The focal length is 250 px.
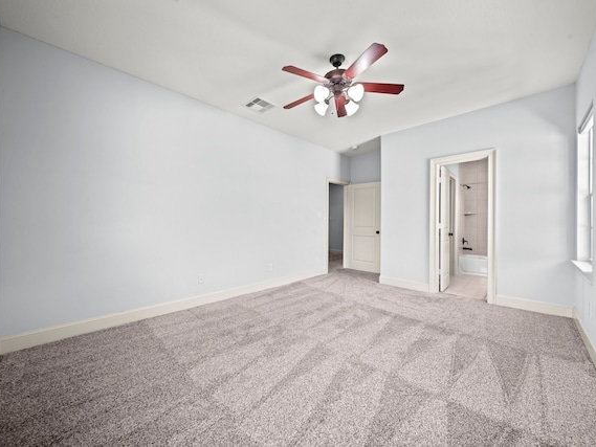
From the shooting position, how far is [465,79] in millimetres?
2928

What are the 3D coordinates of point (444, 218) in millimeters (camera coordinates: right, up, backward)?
(2429, 87, -4251)

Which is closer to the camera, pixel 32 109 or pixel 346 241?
pixel 32 109

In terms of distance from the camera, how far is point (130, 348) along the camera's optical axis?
2181 millimetres

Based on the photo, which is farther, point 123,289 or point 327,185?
point 327,185

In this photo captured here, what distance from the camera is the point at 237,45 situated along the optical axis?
2.33 metres

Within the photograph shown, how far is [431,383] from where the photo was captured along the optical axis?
177 centimetres

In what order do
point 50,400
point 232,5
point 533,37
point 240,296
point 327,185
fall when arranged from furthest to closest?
1. point 327,185
2. point 240,296
3. point 533,37
4. point 232,5
5. point 50,400

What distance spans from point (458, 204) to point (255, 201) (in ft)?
15.7

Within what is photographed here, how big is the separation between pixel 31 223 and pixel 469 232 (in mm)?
7522

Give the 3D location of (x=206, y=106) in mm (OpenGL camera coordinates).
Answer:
(-1276, 1634, -3437)

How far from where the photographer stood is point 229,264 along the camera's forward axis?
3.73 meters

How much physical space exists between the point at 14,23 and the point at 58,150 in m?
1.03

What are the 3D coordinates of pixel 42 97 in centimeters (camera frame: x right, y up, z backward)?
(-237, 116, -223)

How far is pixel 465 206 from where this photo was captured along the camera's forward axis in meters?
6.09

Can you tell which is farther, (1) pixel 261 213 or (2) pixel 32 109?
(1) pixel 261 213

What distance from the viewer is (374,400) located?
159cm

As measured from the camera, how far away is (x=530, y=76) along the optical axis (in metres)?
2.91

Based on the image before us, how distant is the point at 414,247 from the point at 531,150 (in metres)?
1.97

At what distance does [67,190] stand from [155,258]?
42.7 inches

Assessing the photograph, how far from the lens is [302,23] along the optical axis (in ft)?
6.76

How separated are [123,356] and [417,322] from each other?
2.92 m

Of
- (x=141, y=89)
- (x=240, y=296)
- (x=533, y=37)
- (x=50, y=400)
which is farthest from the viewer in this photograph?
(x=240, y=296)
